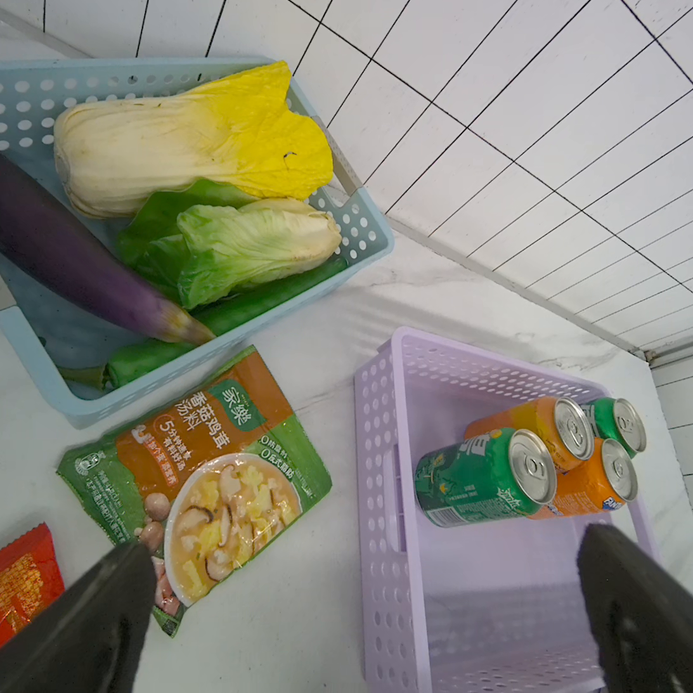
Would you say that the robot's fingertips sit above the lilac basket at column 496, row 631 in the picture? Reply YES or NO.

YES

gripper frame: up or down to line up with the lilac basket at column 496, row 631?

down

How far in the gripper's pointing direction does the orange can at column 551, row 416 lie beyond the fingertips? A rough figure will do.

24 cm

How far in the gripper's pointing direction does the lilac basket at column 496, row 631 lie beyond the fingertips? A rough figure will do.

17 cm

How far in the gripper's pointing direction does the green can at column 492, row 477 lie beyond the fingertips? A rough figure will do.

18 cm

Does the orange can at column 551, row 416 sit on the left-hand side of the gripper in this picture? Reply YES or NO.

NO

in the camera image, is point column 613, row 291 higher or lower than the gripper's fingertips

higher

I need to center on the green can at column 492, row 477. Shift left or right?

right

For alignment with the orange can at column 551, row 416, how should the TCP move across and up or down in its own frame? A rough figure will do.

19 cm to the right, 16 cm down

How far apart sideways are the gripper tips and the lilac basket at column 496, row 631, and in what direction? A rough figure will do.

14 cm to the right

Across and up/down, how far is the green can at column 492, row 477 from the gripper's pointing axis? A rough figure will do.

12 cm to the right, 17 cm down

